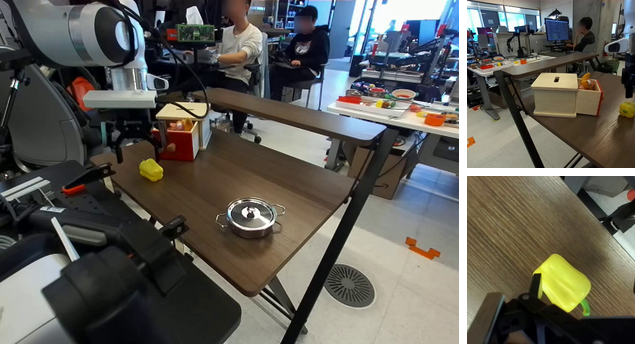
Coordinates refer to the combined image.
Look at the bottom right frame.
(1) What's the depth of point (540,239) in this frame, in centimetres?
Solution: Around 20.4 centimetres
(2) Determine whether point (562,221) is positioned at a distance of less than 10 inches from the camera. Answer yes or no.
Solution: Yes
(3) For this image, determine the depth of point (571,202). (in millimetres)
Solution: Around 195 millimetres
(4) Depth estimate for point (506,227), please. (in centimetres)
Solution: Around 20.4 centimetres
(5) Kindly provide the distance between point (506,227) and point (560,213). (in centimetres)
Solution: Around 6.6 centimetres
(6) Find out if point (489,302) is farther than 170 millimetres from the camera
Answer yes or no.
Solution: No
